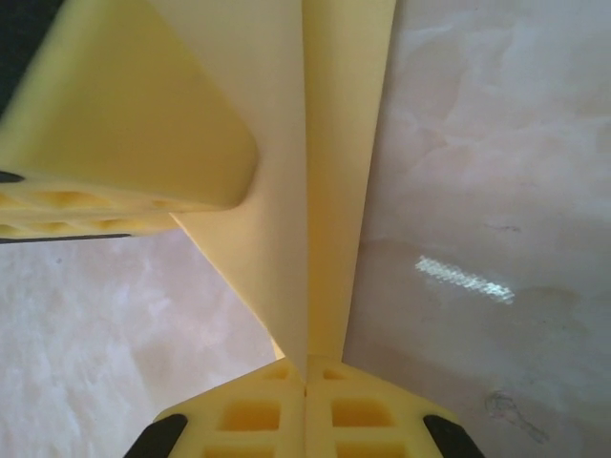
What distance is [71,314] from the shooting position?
0.196m

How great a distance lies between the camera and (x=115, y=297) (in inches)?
6.98

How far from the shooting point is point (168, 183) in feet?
0.193

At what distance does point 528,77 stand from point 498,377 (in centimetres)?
7.6

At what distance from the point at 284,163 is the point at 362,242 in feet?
0.152

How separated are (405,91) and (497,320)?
70mm

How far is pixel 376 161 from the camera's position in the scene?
0.115 metres

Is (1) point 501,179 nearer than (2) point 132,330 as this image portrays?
Yes

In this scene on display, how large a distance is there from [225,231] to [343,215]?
44 millimetres

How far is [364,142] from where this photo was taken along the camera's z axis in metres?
0.111

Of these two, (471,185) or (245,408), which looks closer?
(245,408)

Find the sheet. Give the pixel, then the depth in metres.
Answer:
(334, 143), 0.107 metres

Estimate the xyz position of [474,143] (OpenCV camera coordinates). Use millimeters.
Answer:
(45, -24, 100)

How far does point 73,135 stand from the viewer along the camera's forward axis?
46 millimetres

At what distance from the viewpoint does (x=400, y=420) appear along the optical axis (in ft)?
0.203

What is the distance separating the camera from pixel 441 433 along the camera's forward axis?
2.28 inches

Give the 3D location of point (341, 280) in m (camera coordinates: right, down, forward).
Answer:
(0.010, 0.013, 0.107)

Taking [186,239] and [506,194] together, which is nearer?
[506,194]
